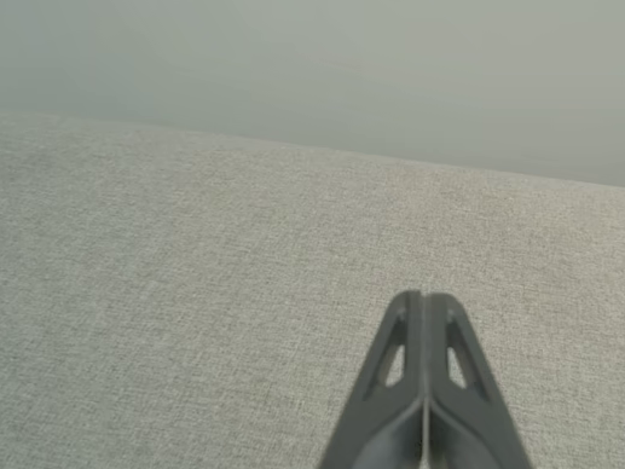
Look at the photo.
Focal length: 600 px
distance between the surface at 589,207 and the surface at 291,268 - 219 millimeters.
the surface at 400,230 camera distance - 368 millimeters.
camera-to-surface at 408,111 distance - 665 millimeters.
sensor-to-surface at 334,345 distance - 289 millimeters.
